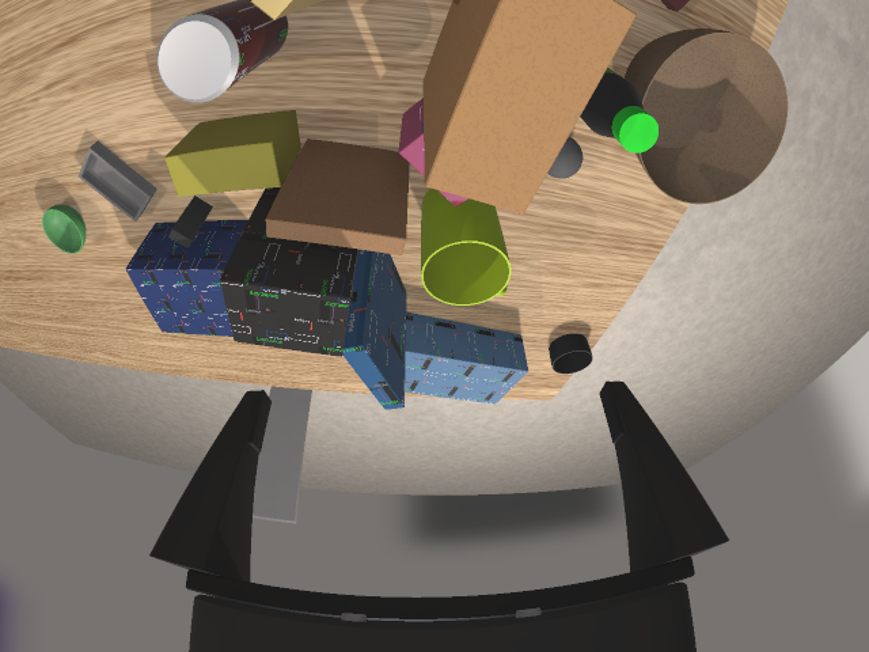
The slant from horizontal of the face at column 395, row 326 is 90 deg.
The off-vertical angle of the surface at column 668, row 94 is 90 deg.
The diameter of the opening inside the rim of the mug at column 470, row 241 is 8.1 centimeters.
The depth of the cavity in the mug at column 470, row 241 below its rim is 10.8 centimeters.
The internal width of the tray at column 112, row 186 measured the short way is 4.5 centimeters.
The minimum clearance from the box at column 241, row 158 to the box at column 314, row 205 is 0.6 centimeters.
